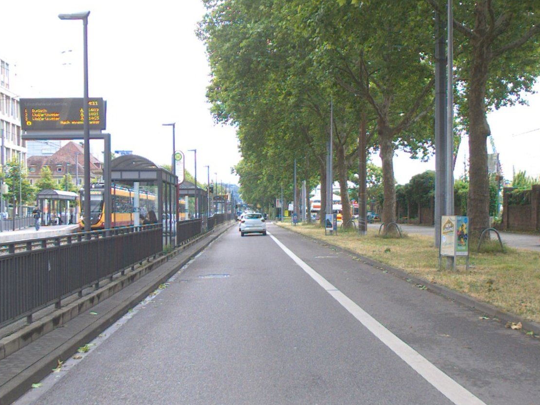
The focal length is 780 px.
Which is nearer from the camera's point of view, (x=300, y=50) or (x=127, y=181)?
(x=127, y=181)

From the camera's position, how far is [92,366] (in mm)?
7862

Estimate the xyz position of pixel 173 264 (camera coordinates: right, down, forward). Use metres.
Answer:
(-2.75, 1.68, 22.15)

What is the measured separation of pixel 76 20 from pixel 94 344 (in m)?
6.65

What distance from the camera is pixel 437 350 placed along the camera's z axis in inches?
339

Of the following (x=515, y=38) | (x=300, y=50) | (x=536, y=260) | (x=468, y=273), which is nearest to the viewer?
(x=468, y=273)

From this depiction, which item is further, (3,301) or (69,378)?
(3,301)

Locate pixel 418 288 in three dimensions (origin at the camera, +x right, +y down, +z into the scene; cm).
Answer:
(284, 157, 1499)

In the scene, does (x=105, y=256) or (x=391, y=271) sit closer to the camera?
(x=105, y=256)

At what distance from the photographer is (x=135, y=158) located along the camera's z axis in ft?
79.3

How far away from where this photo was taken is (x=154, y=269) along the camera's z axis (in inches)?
788

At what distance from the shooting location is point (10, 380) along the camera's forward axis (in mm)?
6739

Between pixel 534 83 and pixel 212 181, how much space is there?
104 feet

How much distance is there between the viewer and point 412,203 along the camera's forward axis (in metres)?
75.0

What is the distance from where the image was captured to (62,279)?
1075 centimetres

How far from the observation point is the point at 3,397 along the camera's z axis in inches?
243

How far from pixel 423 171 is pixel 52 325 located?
207ft

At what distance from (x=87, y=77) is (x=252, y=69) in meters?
26.2

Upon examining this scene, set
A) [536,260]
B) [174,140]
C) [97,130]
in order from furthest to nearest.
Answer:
[174,140] > [536,260] > [97,130]

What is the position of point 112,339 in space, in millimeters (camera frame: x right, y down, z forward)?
(-1995, 1647, 9839)

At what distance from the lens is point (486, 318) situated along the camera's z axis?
11.0 metres

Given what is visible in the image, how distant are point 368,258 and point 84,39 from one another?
1205 centimetres

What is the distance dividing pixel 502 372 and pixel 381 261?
44.7 ft
